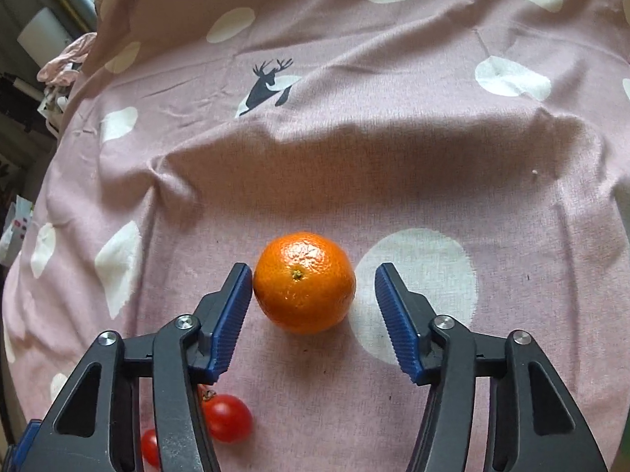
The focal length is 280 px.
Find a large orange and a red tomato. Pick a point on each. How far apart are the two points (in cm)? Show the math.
Large orange: pixel (303, 281), depth ≈ 10.6 cm
Red tomato: pixel (228, 418), depth ≈ 9.8 cm
Gap across the image ≈ 8.2 cm
Depth gap = 10.6 − 9.8 = 0.8 cm
Distance = √(gap across the image² + depth gap²) = √(8.2² + 0.8²) = 8.2 cm
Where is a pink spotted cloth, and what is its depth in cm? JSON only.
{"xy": [434, 79], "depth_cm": 17.5}
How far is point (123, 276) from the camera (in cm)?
13.7
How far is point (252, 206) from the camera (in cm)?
16.8
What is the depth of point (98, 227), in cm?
18.6
